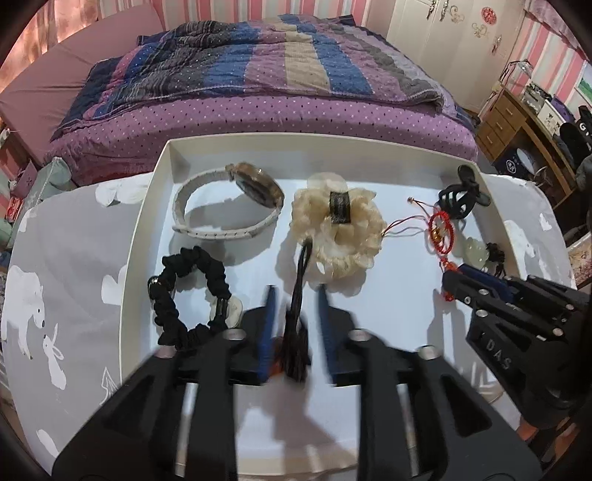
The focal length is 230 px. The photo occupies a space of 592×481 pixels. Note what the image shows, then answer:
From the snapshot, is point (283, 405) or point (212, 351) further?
point (283, 405)

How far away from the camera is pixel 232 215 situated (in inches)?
6.80

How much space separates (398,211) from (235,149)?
0.152m

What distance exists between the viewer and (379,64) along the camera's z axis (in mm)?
861

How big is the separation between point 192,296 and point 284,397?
0.091m

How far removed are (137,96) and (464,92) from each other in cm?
296.6

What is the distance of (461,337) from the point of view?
0.142 m

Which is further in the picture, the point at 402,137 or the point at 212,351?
the point at 402,137

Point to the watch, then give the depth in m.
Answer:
[229,211], 0.175 m

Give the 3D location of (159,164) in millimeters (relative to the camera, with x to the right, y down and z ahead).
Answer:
(-108, -56, 151)

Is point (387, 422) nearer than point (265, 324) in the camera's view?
Yes

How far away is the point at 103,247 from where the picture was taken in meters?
0.148

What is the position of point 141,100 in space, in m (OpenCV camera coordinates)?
(-0.631, -0.553, 0.650)

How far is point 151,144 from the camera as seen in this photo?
0.694 meters

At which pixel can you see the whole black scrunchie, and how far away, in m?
(188, 292), 0.144 m

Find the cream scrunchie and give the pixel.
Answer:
(339,231)

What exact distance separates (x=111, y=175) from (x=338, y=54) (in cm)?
124.3

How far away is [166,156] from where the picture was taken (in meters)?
0.162

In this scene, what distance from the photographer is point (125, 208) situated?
6.56 inches

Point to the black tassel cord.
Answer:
(296, 318)

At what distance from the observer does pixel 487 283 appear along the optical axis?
4.66 inches
